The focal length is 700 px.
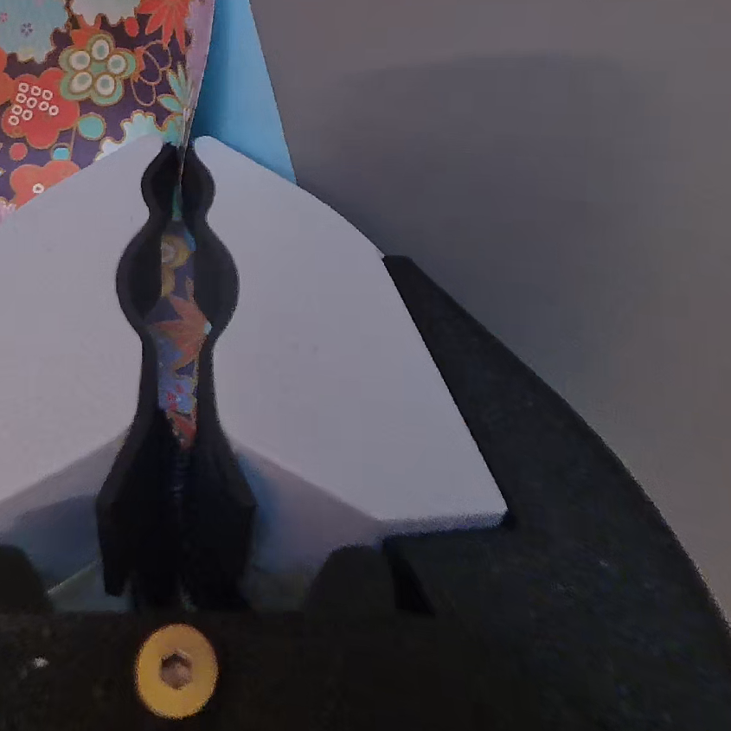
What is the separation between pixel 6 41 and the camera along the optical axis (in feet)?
0.43

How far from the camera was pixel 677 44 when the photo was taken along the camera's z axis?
8.8 cm

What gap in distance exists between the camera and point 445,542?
72mm

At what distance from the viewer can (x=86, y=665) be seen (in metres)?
0.05

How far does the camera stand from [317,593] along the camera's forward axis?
65 mm

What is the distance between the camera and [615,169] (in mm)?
101

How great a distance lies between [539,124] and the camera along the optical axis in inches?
3.99
